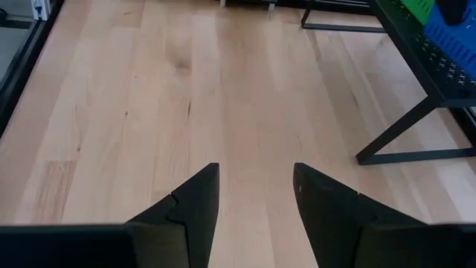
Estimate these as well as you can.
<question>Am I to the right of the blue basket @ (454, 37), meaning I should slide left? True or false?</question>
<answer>false</answer>
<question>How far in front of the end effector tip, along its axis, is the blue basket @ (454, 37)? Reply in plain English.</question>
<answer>In the gripper's forward direction, the gap from the tips to the blue basket @ (454, 37) measures 6.3 inches.</answer>
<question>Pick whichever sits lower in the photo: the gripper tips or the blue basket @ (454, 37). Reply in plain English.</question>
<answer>In the photo, the gripper tips appear lower than the blue basket @ (454, 37).</answer>
